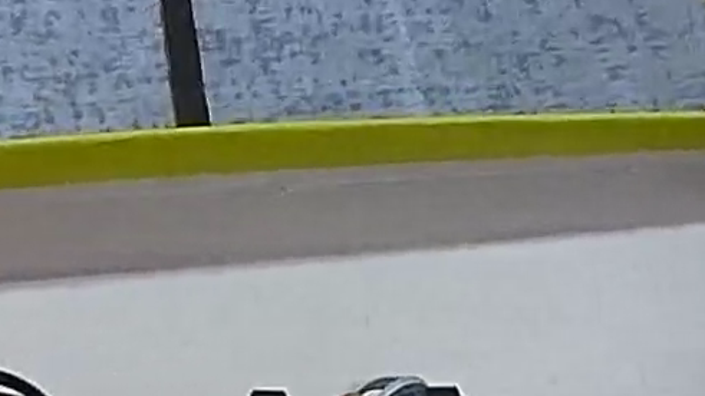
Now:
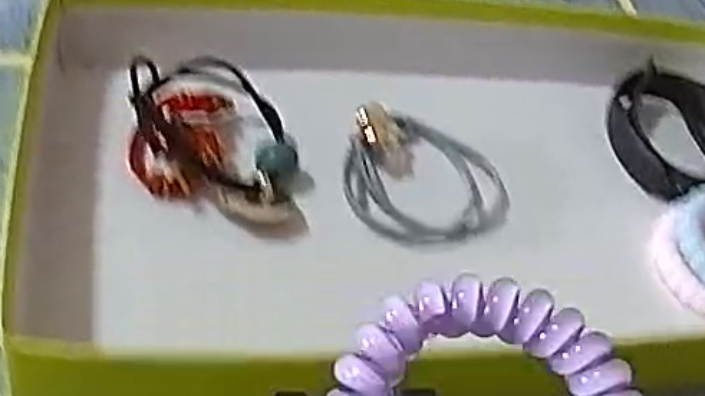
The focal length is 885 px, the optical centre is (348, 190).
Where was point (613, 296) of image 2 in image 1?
out of view
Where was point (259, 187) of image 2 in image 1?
out of view
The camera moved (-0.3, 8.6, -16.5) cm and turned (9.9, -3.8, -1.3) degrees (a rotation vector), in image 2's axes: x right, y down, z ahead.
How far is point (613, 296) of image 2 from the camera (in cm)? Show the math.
Match in image 1: out of view, so can't triangulate
Estimated depth ~ 26.5 cm
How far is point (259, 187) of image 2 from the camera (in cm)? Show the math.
Match in image 1: out of view, so can't triangulate
Estimated depth ~ 26.0 cm
